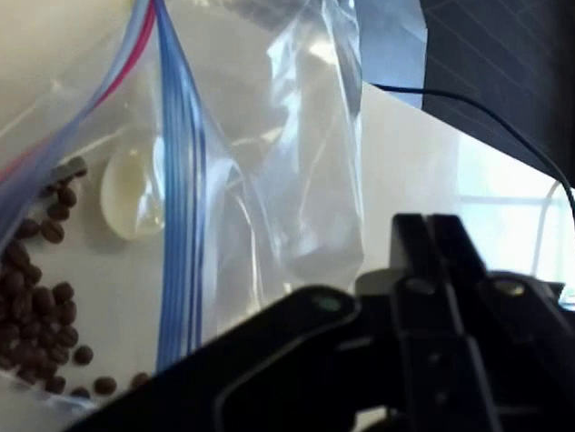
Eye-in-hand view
In terms of distance to the camera, which is greater: the spot at pixel (503, 96) or the spot at pixel (182, 266)?
the spot at pixel (503, 96)
In terms of distance to the camera, which is greater: the spot at pixel (177, 195) or the spot at pixel (45, 21)?
the spot at pixel (45, 21)
In terms of distance to the camera, which is greater: the spot at pixel (50, 85) or the spot at pixel (208, 23)?
the spot at pixel (208, 23)
For the log: distance between the spot at pixel (208, 23) and the spot at pixel (182, 266) in inches?
6.5 in
Where along the depth axis is the spot at pixel (16, 43), counting from the camera in inches?
10.6 in
The spot at pixel (177, 195) and the spot at pixel (503, 96): distance in inches?
131.9 in
